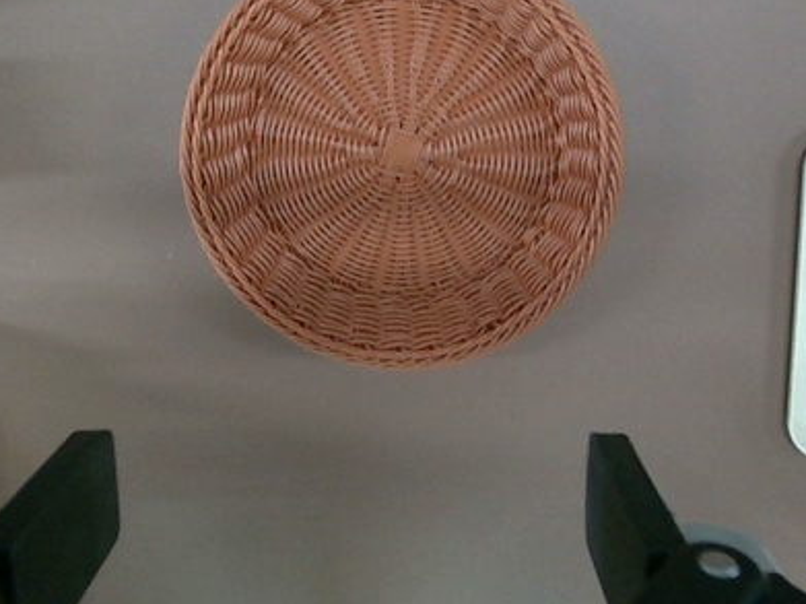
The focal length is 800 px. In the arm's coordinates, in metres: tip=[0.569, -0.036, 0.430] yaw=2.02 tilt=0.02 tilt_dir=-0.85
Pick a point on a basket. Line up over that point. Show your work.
Basket: at (403, 145)
Spot straight below the gripper: (406, 162)
Offset right in the image ≈ -0.003 m
Offset up in the image ≈ 0.012 m
Image right, in the arm's axes = (cos(yaw), sin(yaw)) = (cos(2.02), sin(2.02)) = (-0.434, 0.901)
Image up, in the arm's axes = (-sin(yaw), cos(yaw)) = (-0.901, -0.434)
Move = offset right × image right + offset up × image up = -0.003 × (-0.434, 0.901) + 0.012 × (-0.901, -0.434) = (-0.010, -0.008) m
Goal = tip + move = (0.569, -0.036) + (-0.010, -0.008) = (0.559, -0.044) m
Length of the move = √((-0.010)² + (-0.008)²) = 0.013 m
Lined up already (within 0.02 m)? 0.013 < 0.02, so yes
